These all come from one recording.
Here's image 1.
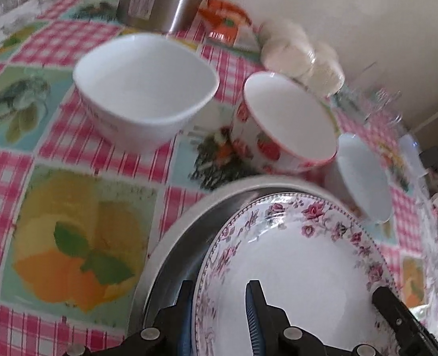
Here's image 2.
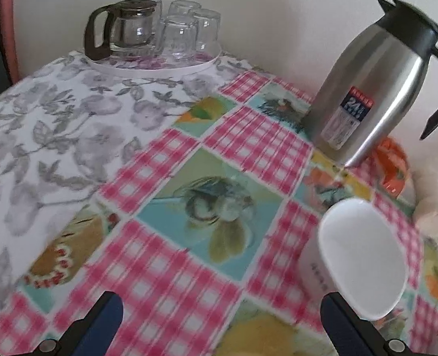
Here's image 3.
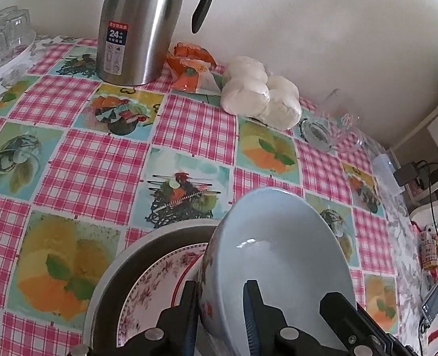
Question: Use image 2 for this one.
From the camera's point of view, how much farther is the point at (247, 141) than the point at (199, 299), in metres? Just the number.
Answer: 0.130

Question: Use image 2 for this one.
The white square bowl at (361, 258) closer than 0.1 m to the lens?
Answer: No.

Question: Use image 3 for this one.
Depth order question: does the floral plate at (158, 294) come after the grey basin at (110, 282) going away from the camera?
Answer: Yes.

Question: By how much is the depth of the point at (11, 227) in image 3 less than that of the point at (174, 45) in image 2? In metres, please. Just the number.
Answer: 0.172

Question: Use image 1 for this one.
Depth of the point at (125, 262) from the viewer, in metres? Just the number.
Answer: 0.163

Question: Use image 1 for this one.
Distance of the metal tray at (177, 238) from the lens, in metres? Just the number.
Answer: 0.126

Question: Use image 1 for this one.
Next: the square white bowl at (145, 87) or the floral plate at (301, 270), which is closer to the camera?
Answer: floral plate

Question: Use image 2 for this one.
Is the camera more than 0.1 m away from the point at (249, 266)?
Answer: Yes.

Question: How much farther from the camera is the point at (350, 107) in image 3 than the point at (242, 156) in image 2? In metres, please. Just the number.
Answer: 0.119

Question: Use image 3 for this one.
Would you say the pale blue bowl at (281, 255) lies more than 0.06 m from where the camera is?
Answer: Yes.

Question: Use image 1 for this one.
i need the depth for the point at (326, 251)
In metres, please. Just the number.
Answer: 0.172

